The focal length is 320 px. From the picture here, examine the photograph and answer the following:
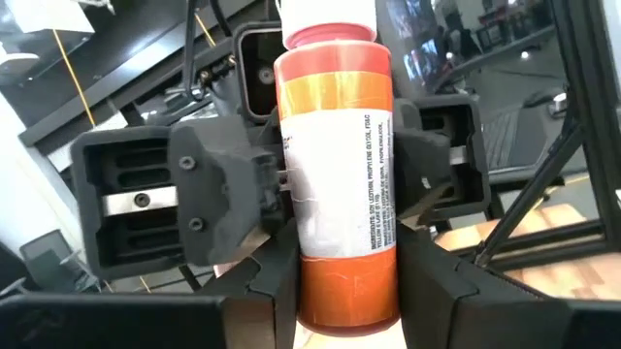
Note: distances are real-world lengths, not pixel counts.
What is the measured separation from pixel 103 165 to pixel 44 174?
17.406 feet

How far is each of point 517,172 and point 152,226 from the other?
2.675 feet

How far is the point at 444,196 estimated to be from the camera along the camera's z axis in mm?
171

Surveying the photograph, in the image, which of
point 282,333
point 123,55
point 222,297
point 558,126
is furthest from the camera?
point 123,55

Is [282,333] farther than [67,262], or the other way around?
[67,262]

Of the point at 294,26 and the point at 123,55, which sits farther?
the point at 123,55

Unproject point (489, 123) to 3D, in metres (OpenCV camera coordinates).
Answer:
(0.611, -0.187, 1.082)

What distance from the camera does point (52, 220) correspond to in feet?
13.58

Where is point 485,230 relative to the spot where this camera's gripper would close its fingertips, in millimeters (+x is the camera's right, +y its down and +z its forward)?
(381, 101, 598)

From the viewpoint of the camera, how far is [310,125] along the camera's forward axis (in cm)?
8.3

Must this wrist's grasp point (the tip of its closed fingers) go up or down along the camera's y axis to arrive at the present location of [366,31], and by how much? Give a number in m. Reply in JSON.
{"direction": "up", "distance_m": 0.060}

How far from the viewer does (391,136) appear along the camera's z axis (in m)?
0.09

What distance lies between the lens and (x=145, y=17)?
3405 millimetres

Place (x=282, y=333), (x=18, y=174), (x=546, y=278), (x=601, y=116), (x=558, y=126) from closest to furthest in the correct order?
(x=282, y=333)
(x=601, y=116)
(x=546, y=278)
(x=558, y=126)
(x=18, y=174)

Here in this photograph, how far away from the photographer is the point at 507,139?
2.980ft

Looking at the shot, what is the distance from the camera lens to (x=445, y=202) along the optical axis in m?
0.17

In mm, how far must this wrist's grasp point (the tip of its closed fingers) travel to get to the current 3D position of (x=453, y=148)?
90

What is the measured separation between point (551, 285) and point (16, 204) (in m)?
5.36

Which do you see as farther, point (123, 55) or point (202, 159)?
point (123, 55)

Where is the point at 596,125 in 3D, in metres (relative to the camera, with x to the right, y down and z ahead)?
(0.420, -0.077, 0.461)

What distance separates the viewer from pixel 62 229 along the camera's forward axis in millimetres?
4164

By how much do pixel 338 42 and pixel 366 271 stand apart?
6.1 cm

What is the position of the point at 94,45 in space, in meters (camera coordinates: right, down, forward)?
(-2.506, -1.519, 3.557)

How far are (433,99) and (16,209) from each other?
535.8cm

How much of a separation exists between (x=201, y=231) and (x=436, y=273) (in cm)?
9.1

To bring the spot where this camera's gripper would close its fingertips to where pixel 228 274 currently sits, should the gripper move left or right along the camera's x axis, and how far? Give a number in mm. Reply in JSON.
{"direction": "left", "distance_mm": 28}

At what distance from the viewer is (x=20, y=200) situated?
12.959 feet
